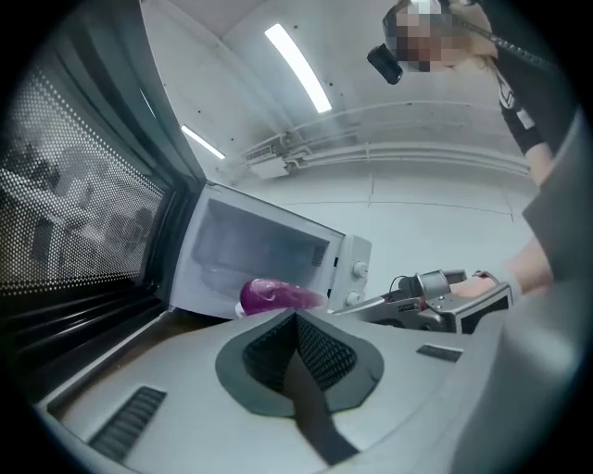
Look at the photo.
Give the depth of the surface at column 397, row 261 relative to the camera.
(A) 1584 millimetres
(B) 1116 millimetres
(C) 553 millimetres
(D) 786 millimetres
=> A
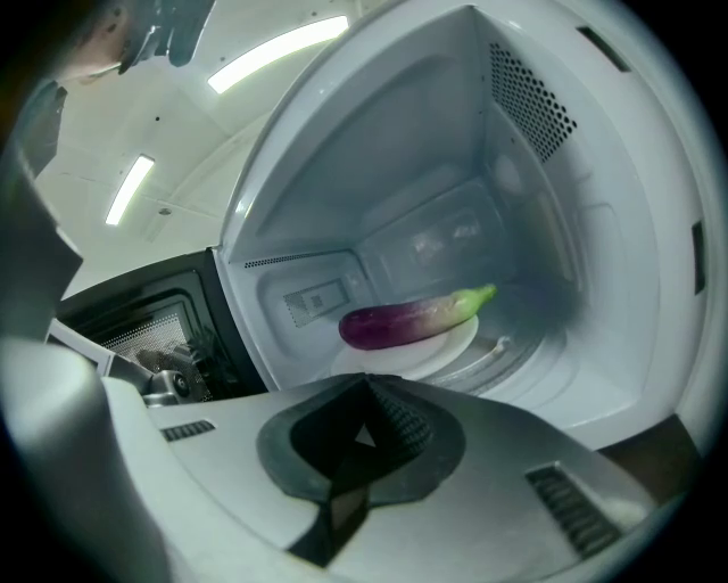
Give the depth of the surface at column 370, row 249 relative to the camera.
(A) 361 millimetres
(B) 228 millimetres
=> A
